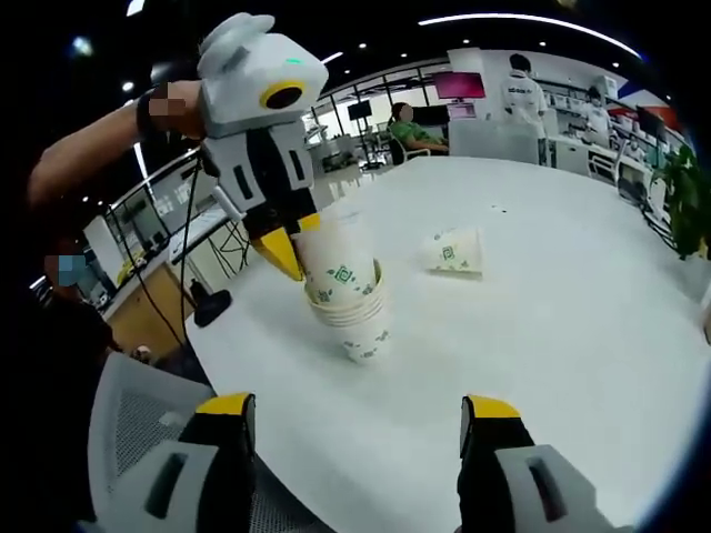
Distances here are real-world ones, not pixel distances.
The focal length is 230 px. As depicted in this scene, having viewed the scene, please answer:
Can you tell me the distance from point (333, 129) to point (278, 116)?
19.109 ft

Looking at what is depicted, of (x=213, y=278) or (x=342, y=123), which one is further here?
(x=342, y=123)

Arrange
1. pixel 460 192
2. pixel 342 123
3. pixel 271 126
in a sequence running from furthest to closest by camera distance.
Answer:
pixel 342 123, pixel 460 192, pixel 271 126

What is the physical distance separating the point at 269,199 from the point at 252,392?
0.776ft

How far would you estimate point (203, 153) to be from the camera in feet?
0.40

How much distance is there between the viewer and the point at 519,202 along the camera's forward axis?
448mm

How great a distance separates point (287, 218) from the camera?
174 millimetres

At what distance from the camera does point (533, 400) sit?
157 mm

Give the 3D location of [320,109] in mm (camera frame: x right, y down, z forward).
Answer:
(-880, -4275, 4539)

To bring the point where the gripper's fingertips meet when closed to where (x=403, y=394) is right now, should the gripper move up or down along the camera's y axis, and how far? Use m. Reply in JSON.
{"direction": "down", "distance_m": 0.058}

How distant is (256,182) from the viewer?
0.15 m

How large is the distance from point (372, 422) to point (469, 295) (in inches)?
7.92

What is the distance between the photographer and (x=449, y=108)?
203.5cm

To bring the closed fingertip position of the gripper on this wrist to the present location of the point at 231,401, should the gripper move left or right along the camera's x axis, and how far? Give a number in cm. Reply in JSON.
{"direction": "left", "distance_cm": 6.7}

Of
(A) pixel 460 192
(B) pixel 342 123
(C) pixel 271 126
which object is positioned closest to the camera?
(C) pixel 271 126

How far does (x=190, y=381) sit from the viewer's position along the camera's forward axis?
0.25 metres

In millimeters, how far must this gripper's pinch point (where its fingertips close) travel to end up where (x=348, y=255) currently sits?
93

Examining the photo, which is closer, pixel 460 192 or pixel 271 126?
pixel 271 126

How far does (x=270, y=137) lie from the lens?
14.7 centimetres

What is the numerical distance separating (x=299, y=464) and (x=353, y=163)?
211.72 inches

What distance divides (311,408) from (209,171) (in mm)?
246

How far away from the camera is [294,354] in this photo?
0.956ft

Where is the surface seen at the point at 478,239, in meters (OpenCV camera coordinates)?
(0.161, -0.057, 0.274)

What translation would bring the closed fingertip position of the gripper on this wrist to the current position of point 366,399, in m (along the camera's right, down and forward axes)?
(-0.001, 0.066, 0.094)

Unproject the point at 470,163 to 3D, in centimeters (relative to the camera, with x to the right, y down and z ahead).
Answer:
(46.3, -48.3, 77.6)

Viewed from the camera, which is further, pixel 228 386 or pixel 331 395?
pixel 228 386

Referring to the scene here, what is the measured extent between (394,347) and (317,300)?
4.62 inches
